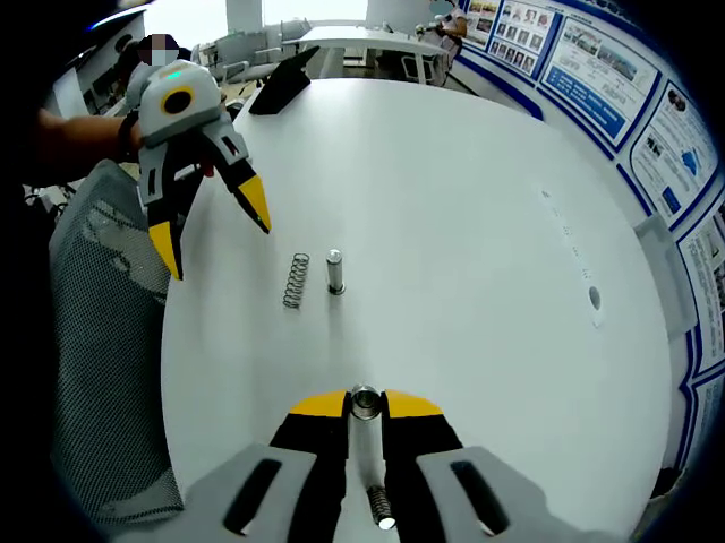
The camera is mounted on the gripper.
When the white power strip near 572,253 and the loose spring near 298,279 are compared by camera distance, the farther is the white power strip.
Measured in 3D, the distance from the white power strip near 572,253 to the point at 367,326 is 35.4 centimeters.
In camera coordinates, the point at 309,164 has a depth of 29.9 centimeters.
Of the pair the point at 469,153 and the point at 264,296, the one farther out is the point at 469,153.
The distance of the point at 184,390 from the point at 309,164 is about 31.6 centimeters.
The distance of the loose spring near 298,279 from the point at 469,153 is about 35.8 centimeters.
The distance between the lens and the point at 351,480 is 14.9 centimeters.
